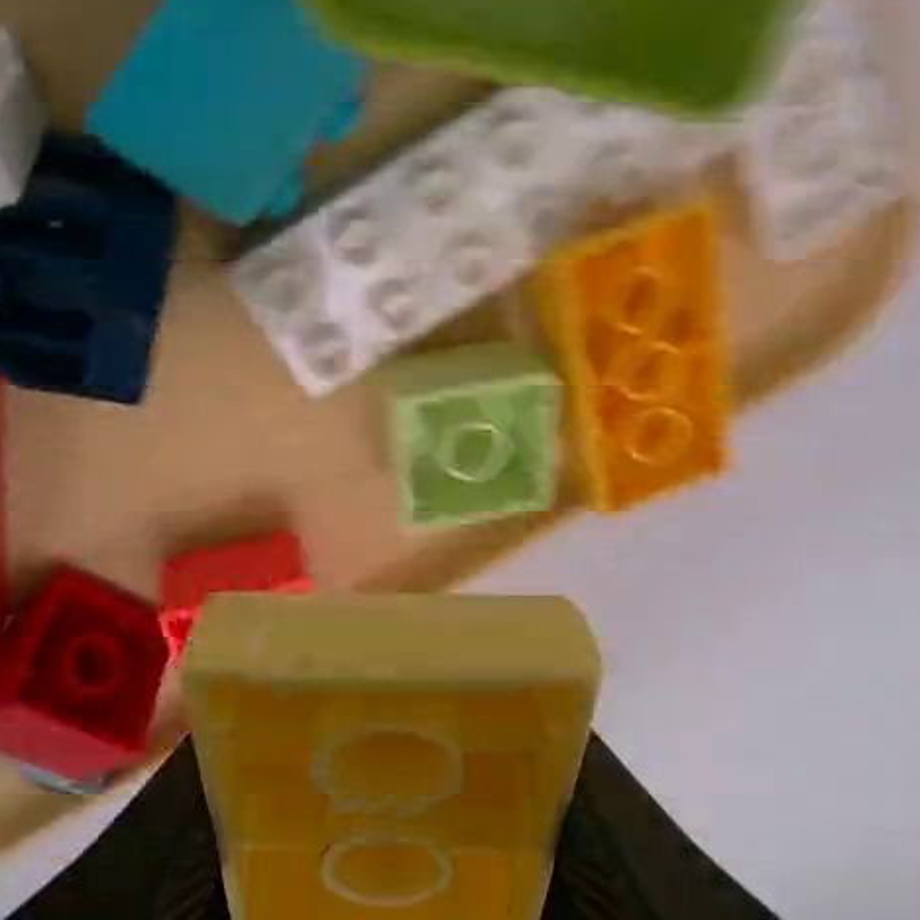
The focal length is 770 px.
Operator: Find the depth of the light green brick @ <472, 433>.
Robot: 15.9cm
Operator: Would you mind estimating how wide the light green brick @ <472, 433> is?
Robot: 3.5cm
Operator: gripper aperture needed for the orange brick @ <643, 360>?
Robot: 3.5cm
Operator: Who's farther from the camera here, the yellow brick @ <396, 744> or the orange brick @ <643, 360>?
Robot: the orange brick
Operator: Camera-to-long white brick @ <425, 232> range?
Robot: 14.6cm
